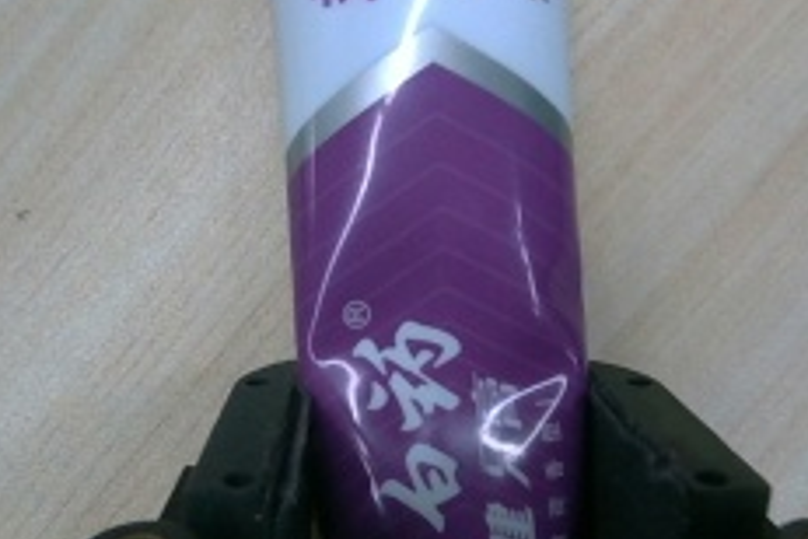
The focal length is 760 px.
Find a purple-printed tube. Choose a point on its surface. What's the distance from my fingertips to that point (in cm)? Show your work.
Where the fingertips would meet: pixel (446, 418), depth ≈ 11.4 cm
Purple-printed tube: pixel (421, 26), depth ≈ 8.0 cm
Ahead = object depth - fingertip depth = 8.0 - 11.4 = -3.4 cm
Right of the fingertips ≈ -0.5 cm
Down from the fingertips ≈ -4.3 cm
Distance = √(ahead² + right² + down²) = √((-3.4)² + (-0.5)² + (-4.3)²) = 5.5 cm
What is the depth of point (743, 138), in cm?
11.0
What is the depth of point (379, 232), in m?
0.081
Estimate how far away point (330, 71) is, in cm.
8.3
